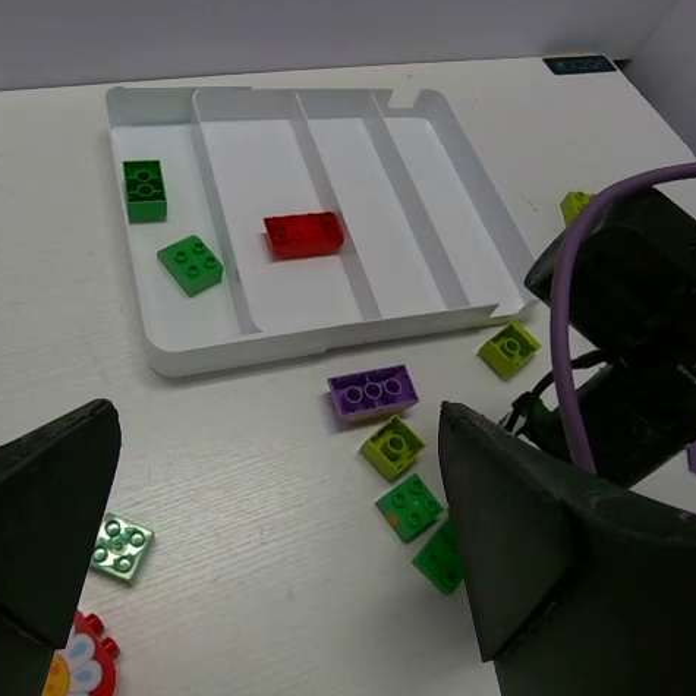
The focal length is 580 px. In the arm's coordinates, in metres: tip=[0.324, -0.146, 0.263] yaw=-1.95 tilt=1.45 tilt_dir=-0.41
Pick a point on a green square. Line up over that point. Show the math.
Green square: pixel (123, 542)
Spot straight below the gripper: (206, 585)
Offset right in the picture ~ -0.053 m
Offset up in the picture ~ 0.020 m
Picture right, in the arm's axes = (cos(yaw), sin(yaw)) = (cos(-1.95), sin(-1.95)) = (-0.370, -0.929)
Picture up, in the arm's axes = (-sin(yaw), cos(yaw)) = (0.929, -0.370)
Move = offset right * picture right + offset up * picture up = -0.053 * (-0.370, -0.929) + 0.020 * (0.929, -0.370) = (0.038, 0.042) m
New position = tip + move = (0.324, -0.146) + (0.038, 0.042) = (0.362, -0.104) m
Distance to move = sqrt(0.038**2 + 0.042**2) = 0.057 m
Lined up already (within 0.02 m)? 0.057 >= 0.02, so no
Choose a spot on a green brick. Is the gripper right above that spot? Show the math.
Green brick: pixel (411, 509)
Spot straight below the gripper: (206, 585)
Offset right in the picture ~ 0.132 m
Offset up in the picture ~ 0.050 m
Picture right, in the arm's axes = (cos(yaw), sin(yaw)) = (cos(-1.95), sin(-1.95)) = (-0.370, -0.929)
Picture up, in the arm's axes = (-sin(yaw), cos(yaw)) = (0.929, -0.370)
Move = offset right * picture right + offset up * picture up = 0.132 * (-0.370, -0.929) + 0.050 * (0.929, -0.370) = (-0.002, -0.141) m
New position = tip + move = (0.324, -0.146) + (-0.002, -0.141) = (0.322, -0.287) m
Distance to move = sqrt((-0.002)**2 + (-0.141)**2) = 0.141 m
Lined up (within 0.02 m)? 0.141 >= 0.02, so no
